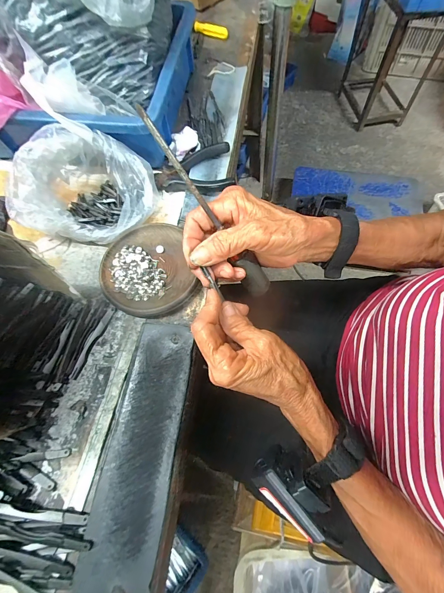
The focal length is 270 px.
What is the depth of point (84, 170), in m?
0.267
